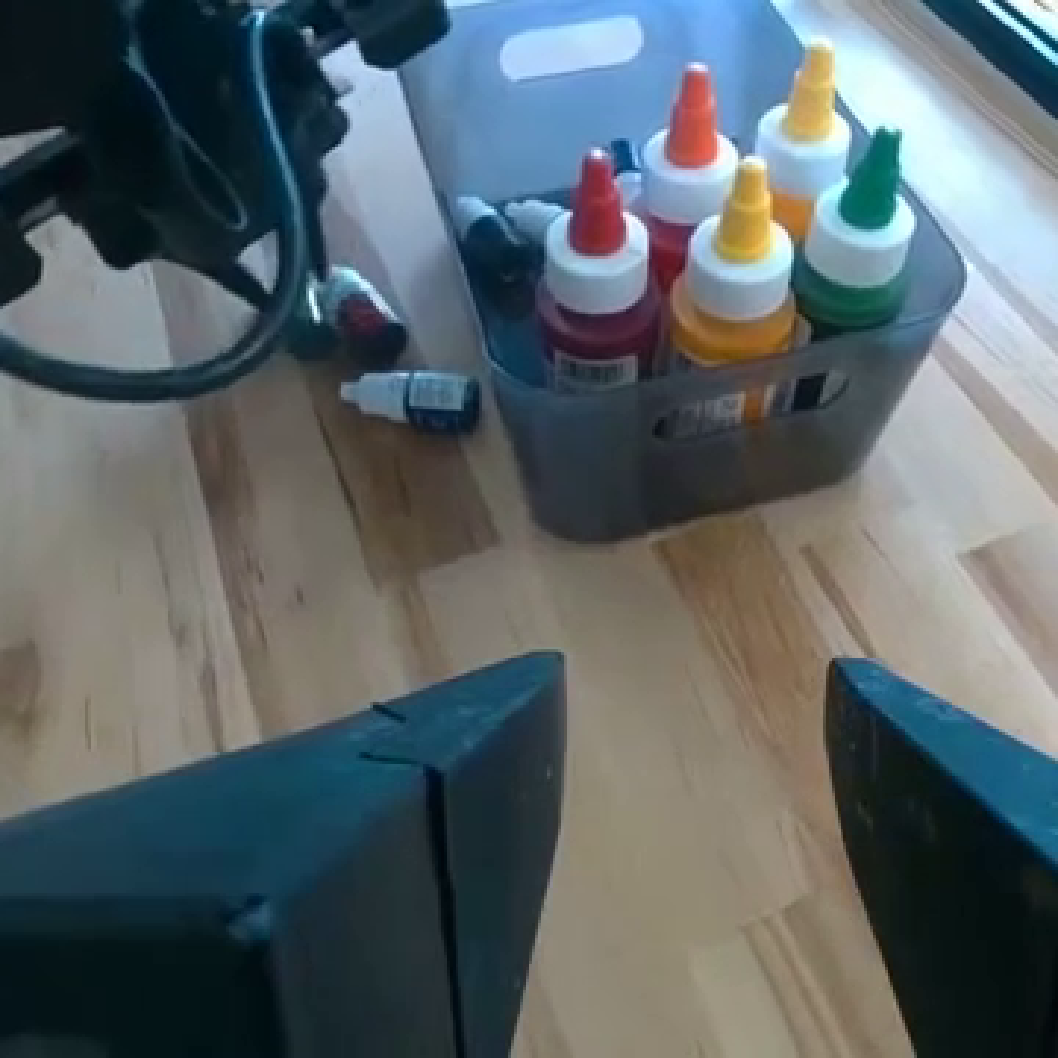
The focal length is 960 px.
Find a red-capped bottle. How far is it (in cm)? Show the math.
Location: (595, 304)
Edges: (599, 151), (599, 386)
Size in the image = 386 - 151 = 235 px
True size ≈ 6.0 cm
Distance = focal length · true size / size in the image = 960 · 6.0 / 235 = 24.5 cm
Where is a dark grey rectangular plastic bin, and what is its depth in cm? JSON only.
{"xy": [615, 480], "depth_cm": 28.0}
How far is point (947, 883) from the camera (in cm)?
7.6
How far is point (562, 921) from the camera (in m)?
0.25
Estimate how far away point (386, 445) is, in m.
0.34
